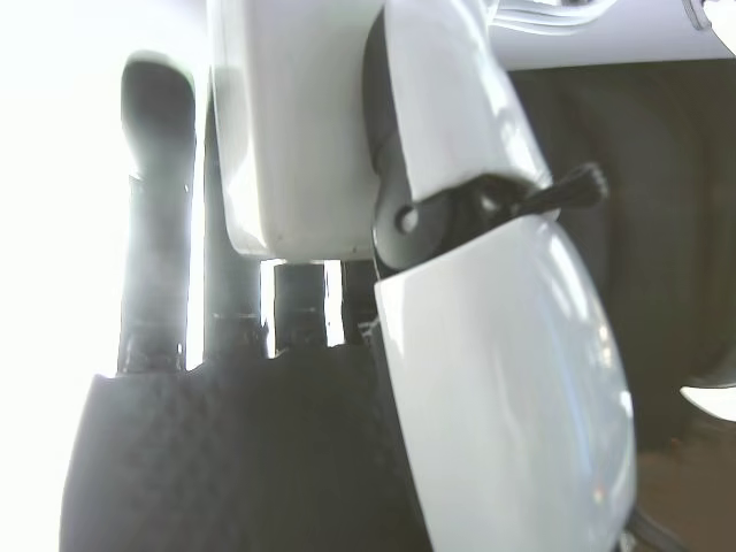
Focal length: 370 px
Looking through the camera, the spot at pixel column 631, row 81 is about 56 centimeters away.
